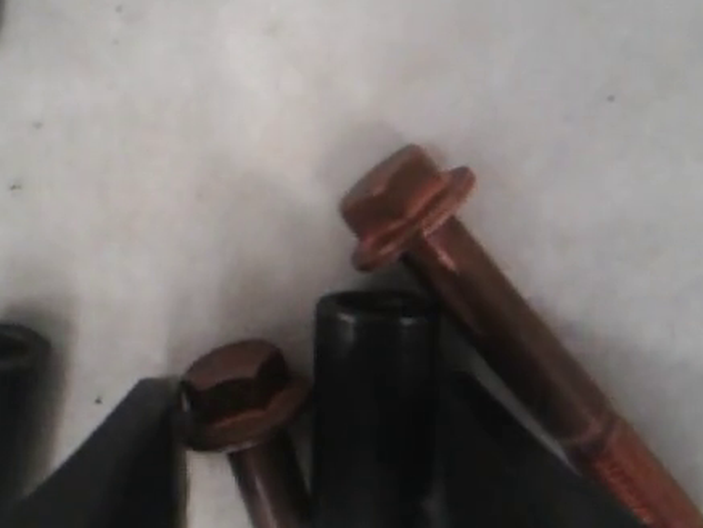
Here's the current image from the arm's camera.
Operator: How far does the spot at pixel (87, 488) lie from the point of view of this shot?
Robot: 3.3 inches.
Operator: What's the camera depth reading for the spot at pixel (42, 185)?
Robot: 5.0 inches.
Operator: Camera distance of the spot at pixel (613, 158)?
Robot: 4.7 inches.
